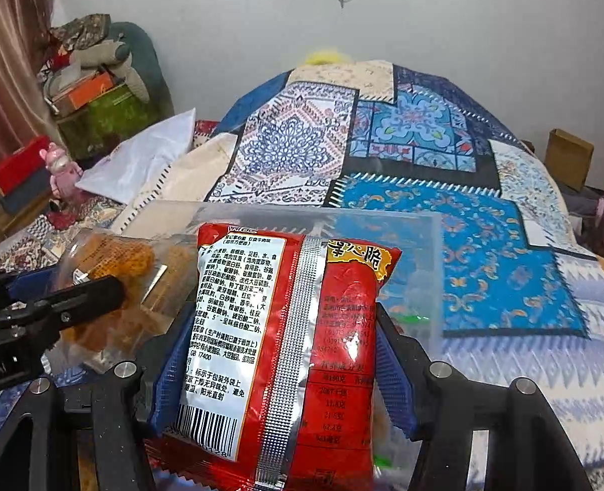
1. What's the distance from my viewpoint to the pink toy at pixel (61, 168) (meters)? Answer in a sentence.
The depth of the pink toy at pixel (61, 168) is 0.775 m.
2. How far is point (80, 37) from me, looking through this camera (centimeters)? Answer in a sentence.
The camera sees point (80, 37) at a depth of 111.8 cm.
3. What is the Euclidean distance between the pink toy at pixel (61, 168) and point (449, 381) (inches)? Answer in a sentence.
As the crow flies, the pink toy at pixel (61, 168) to point (449, 381) is 44.3 in.
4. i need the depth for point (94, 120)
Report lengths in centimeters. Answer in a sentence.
Point (94, 120) sits 114.0 cm from the camera.
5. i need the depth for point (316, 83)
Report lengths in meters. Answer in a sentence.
Relative to the camera, point (316, 83) sits at a depth of 0.487 m.
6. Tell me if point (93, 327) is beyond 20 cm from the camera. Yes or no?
No.
